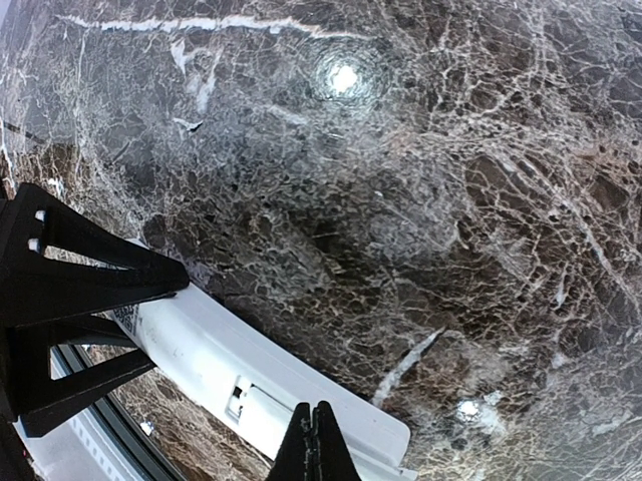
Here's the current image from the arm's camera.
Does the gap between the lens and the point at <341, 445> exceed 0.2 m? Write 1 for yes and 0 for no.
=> 0
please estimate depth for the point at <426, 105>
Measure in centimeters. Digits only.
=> 9.4
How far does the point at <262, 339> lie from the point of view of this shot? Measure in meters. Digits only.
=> 0.121
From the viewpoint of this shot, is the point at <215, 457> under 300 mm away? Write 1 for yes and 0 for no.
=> 1
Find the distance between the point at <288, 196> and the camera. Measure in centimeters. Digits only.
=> 11.7
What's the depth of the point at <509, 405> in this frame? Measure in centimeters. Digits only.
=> 9.2
